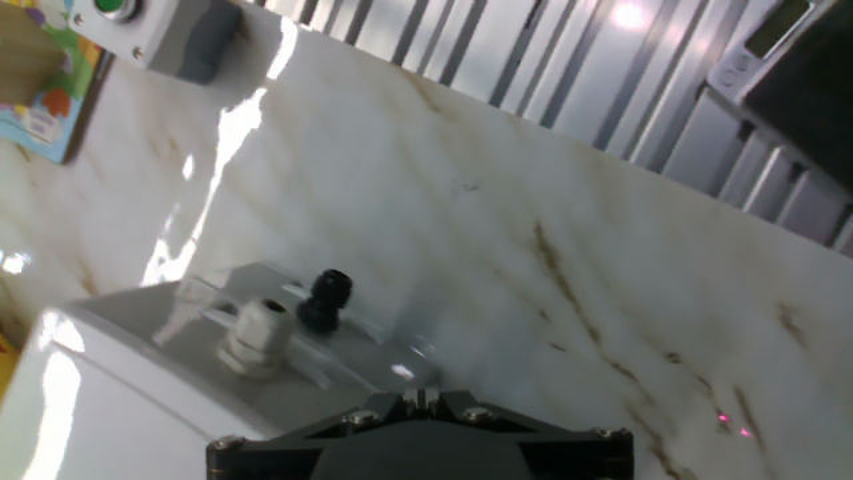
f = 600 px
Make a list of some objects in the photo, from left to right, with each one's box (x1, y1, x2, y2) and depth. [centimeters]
- brown cardboard box: [0, 1, 65, 104]; 46.7 cm
- yellow object: [0, 335, 19, 400]; 50.9 cm
- colorful book: [0, 0, 101, 164]; 50.3 cm
- black digital scale: [708, 0, 853, 192]; 37.7 cm

